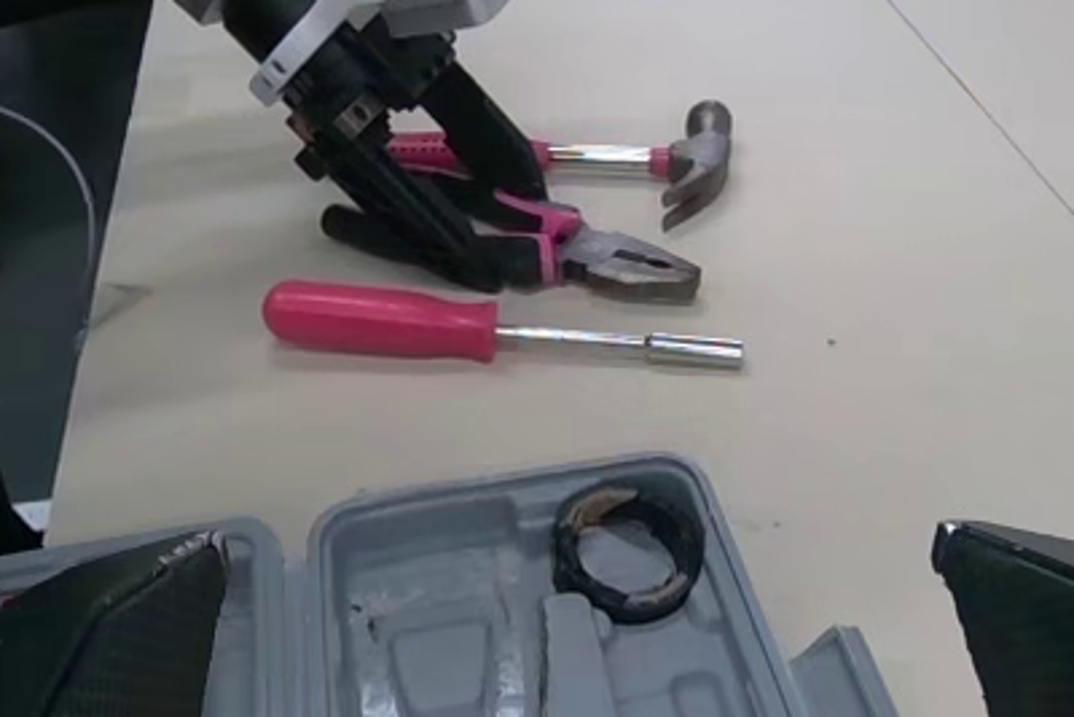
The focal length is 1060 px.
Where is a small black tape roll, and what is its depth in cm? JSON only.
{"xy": [602, 506], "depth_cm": 32.5}
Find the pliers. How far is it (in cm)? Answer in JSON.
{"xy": [538, 245], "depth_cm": 41.3}
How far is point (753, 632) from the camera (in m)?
0.299
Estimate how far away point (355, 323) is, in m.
0.386
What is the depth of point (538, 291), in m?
0.426
